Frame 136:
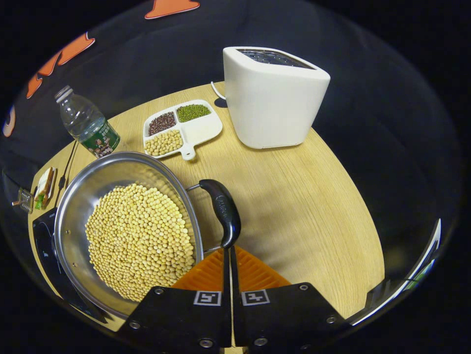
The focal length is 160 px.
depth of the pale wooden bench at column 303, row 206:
20.9 cm
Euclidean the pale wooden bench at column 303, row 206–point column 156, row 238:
20.5 cm
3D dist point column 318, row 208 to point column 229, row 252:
15.2 cm
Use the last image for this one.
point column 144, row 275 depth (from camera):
15.1 cm
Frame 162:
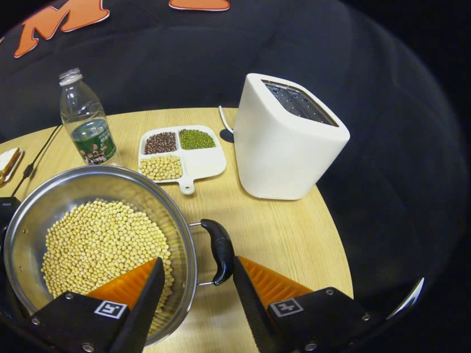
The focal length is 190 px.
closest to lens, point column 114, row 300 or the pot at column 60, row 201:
Point column 114, row 300
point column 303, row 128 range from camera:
19.1 cm
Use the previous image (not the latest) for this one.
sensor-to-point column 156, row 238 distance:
17.9 cm
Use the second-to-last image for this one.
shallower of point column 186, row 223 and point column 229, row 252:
Point column 229, row 252
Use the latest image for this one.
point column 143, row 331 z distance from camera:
5.7 cm
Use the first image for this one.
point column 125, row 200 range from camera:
21.0 cm
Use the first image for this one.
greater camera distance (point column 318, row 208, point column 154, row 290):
Point column 318, row 208
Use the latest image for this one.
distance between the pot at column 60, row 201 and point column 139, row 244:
14.6 cm
